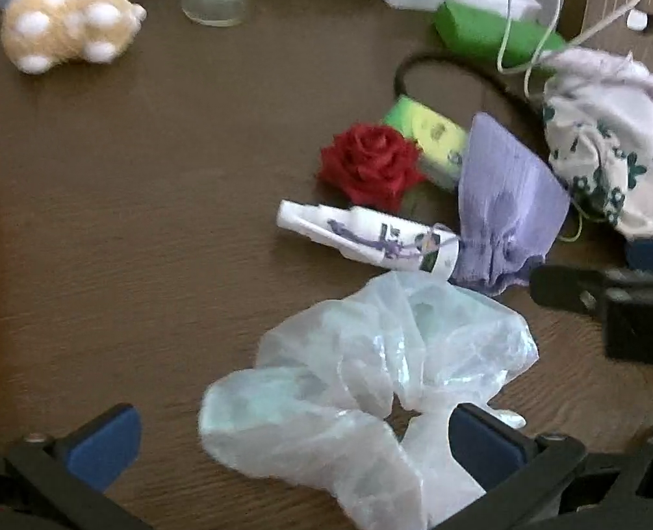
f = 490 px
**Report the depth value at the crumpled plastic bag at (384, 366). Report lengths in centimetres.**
About 18.6 cm

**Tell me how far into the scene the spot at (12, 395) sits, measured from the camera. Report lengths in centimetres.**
About 19.1 cm

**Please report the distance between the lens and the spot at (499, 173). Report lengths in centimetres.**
About 28.1 cm

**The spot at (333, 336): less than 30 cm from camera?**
Yes

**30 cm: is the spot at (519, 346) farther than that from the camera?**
No

